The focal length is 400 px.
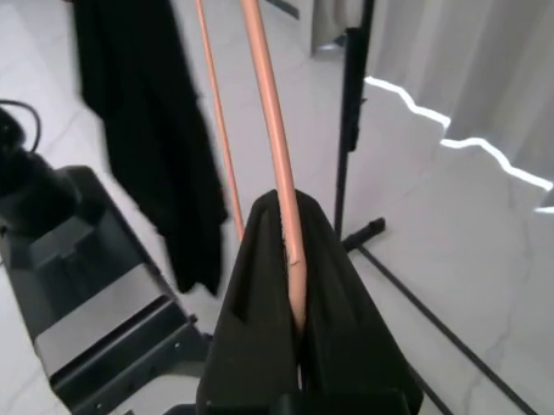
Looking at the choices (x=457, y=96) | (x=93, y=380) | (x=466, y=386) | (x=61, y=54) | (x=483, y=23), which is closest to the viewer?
(x=93, y=380)

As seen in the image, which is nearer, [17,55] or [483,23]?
[483,23]

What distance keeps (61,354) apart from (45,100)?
6.161 ft

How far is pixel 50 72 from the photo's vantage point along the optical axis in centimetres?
200.2

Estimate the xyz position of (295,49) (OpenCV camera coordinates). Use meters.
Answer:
(0.087, -0.794, 1.985)

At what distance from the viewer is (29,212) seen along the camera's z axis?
427mm

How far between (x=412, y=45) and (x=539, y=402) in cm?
126.8

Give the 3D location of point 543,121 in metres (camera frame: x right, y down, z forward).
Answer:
(0.827, -0.269, 1.274)

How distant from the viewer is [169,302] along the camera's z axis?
1.327ft

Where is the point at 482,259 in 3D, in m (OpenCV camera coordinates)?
(0.632, 0.162, 1.250)

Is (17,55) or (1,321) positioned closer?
(1,321)

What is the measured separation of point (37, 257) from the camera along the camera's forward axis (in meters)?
0.44

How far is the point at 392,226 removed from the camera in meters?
1.34

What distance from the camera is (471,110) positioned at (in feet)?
4.80

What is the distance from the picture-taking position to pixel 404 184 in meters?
1.45

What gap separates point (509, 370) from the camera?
1053 millimetres

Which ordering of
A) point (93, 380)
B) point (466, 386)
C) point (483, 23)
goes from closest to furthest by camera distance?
1. point (93, 380)
2. point (466, 386)
3. point (483, 23)

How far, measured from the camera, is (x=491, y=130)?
58.24 inches

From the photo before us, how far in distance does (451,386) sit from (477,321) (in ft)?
0.68

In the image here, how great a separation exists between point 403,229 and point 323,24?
1.09 meters

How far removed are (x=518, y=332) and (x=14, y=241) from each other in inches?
47.90

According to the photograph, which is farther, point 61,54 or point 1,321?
point 61,54

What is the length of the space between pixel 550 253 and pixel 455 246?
27.0 cm
